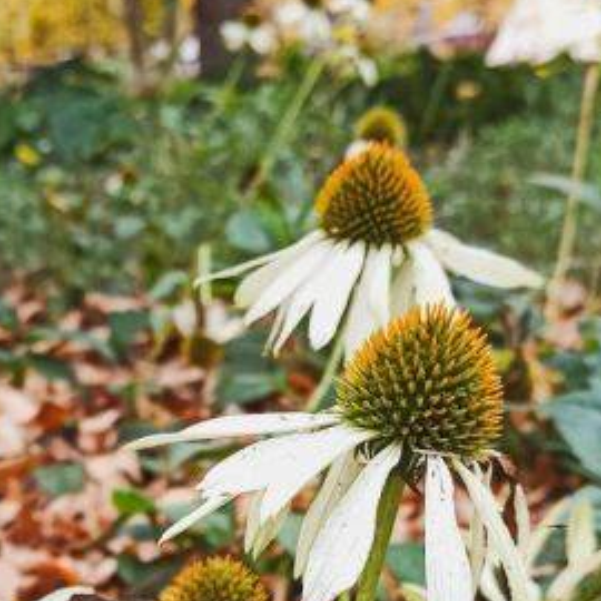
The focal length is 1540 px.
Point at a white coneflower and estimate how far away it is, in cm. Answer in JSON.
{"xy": [357, 457], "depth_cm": 34.0}
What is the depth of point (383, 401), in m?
0.331
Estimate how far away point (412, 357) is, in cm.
32.8
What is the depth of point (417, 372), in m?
0.326
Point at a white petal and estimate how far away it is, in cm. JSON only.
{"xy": [446, 568], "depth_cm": 30.5}
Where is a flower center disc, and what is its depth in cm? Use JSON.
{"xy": [426, 386], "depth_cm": 32.6}
